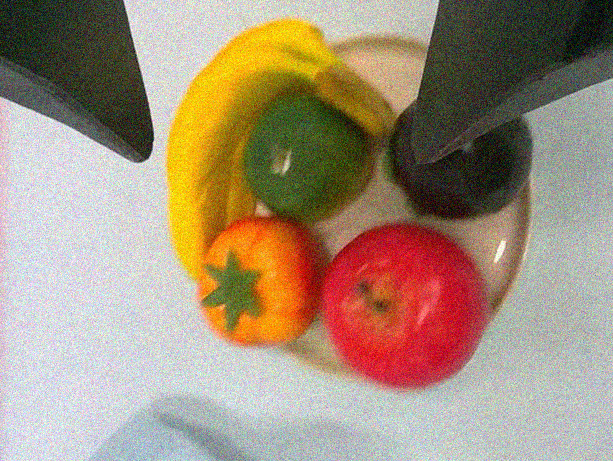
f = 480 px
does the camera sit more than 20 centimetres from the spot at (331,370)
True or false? True.
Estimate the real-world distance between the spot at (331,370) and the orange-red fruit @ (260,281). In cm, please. 8.4 centimetres.
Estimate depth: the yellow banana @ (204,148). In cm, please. 27.9 centimetres.
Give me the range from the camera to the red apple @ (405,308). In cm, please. 21.0 centimetres.
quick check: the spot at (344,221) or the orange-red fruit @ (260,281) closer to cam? The orange-red fruit @ (260,281).
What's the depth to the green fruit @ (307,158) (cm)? 25.1 centimetres.
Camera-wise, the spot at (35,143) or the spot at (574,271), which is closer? The spot at (574,271).
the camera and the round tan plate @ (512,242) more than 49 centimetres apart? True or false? False.
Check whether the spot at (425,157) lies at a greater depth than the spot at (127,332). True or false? False.
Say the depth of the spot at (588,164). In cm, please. 23.9 centimetres.
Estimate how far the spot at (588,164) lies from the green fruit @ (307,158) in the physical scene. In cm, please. 13.8 centimetres.
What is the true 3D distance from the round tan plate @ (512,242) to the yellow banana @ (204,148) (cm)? 17.5 centimetres.
